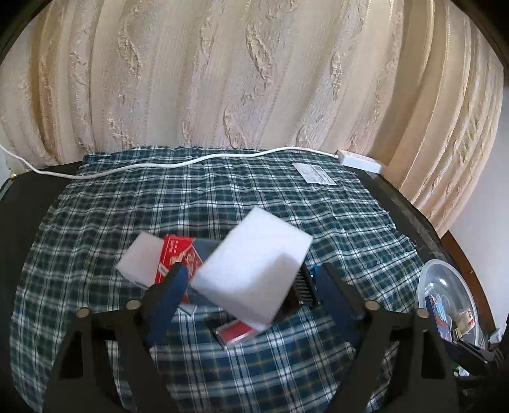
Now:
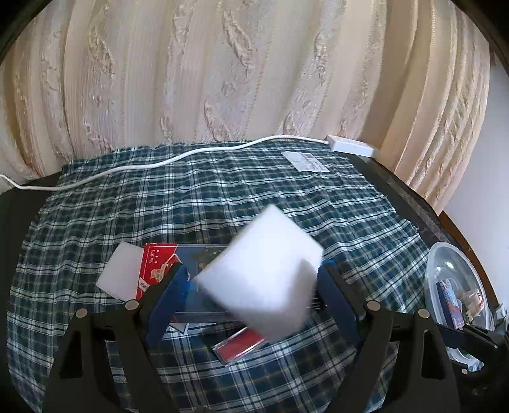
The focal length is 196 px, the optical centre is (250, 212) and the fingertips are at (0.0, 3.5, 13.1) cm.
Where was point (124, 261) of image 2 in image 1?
[144, 249]
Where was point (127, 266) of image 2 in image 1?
[147, 253]
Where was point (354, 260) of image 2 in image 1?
[349, 267]
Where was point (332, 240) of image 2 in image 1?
[330, 248]
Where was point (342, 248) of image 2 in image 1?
[339, 256]
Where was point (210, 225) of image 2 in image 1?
[222, 225]
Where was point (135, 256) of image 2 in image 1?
[155, 245]
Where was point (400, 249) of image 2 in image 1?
[395, 263]
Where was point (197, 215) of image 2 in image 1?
[211, 215]
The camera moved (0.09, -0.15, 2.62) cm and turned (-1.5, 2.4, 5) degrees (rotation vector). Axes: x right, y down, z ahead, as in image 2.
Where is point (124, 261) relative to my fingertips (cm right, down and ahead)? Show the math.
Same point in image 1: (144, 249)
Lens distortion: too large to triangulate
Depth by eye ≈ 13.7 cm
Right of the camera ≈ -10.7 cm
Down from the camera ≈ 4.2 cm
From the fingertips = (right, down, depth) - fingertips = (-10.7, 4.2, 13.7) - (0.0, 3.5, 13.1) = (-10.7, 0.7, 0.6) cm
Between the fingers? no
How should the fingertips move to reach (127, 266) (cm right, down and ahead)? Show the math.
Same point in image 1: (147, 253)
Lens distortion: too large to triangulate
Depth by eye ≈ 13.6 cm
Right of the camera ≈ -10.3 cm
Down from the camera ≈ 4.5 cm
From the fingertips = (right, down, depth) - fingertips = (-10.3, 4.5, 13.6) - (0.0, 3.5, 13.1) = (-10.3, 1.0, 0.5) cm
Between the fingers? no
